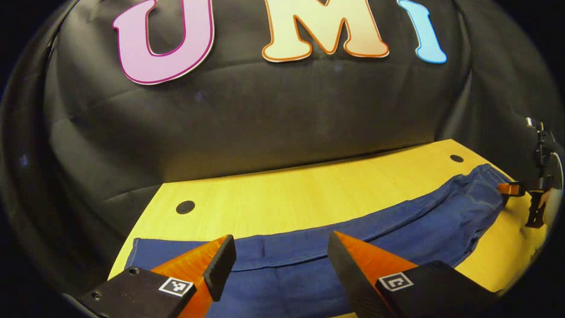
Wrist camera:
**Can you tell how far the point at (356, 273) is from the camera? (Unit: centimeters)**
8.7cm.

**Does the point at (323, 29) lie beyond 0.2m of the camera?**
Yes.

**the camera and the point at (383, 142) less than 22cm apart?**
No.

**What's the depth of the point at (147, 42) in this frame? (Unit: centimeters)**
29.1cm.

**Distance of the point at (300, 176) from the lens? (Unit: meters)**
0.517m.

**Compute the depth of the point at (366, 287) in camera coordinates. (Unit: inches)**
2.8in.

